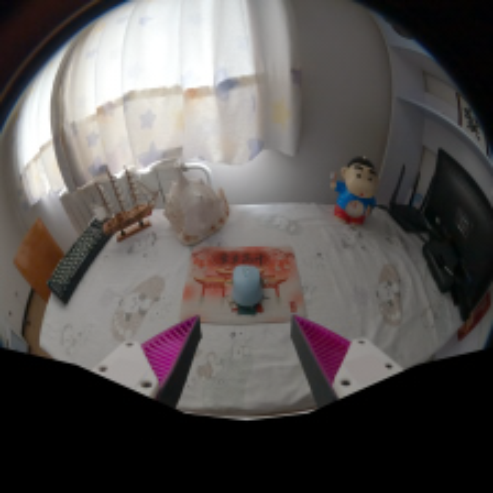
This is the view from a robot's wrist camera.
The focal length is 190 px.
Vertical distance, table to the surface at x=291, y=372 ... 0 cm
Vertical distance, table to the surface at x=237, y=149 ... 16 cm
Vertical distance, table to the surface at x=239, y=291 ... 3 cm
